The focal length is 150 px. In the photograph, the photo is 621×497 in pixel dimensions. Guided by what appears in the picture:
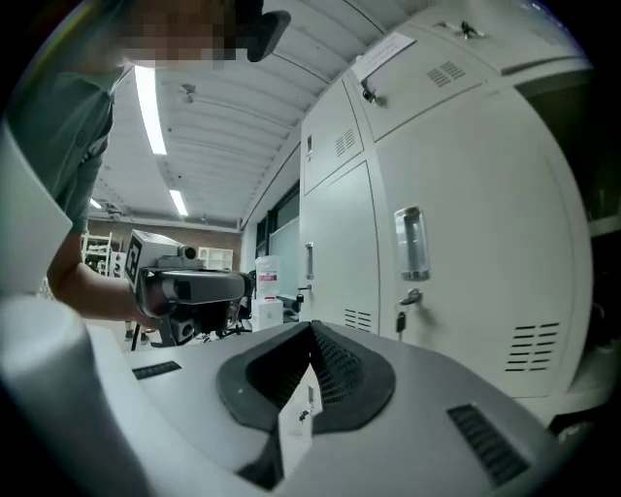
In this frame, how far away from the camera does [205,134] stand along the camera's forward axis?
1.310 metres

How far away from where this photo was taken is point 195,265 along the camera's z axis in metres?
0.181

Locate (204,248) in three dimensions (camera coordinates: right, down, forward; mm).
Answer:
(-3050, -64, 3602)

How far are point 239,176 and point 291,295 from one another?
2.209 m

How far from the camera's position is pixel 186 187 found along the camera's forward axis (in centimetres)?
228.9

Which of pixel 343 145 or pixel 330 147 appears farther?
pixel 330 147

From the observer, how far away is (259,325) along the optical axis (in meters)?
1.313

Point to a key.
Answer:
[404, 311]

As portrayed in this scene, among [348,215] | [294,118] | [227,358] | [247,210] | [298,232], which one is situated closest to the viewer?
[227,358]

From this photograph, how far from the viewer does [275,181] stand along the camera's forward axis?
7.061 feet

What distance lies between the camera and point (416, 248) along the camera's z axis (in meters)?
0.185

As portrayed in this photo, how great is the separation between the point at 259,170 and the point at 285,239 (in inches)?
49.11

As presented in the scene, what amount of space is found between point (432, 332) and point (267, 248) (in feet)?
9.855

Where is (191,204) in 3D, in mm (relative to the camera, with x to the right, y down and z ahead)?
(-2951, -1151, 2908)

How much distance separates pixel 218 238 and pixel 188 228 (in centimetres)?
94.1

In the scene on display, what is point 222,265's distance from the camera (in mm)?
3841

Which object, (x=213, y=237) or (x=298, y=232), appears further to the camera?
(x=213, y=237)

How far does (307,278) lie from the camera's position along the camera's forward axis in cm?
42.4
